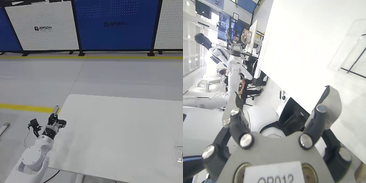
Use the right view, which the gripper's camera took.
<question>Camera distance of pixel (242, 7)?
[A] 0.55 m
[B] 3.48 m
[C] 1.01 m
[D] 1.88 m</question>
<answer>[B] 3.48 m</answer>
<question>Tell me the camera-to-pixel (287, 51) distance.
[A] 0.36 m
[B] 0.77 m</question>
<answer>[A] 0.36 m</answer>
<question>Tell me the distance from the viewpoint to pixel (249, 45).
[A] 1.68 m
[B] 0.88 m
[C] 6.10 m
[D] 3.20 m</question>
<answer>[A] 1.68 m</answer>
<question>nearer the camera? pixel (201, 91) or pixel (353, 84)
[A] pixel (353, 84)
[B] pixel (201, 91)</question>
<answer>[A] pixel (353, 84)</answer>
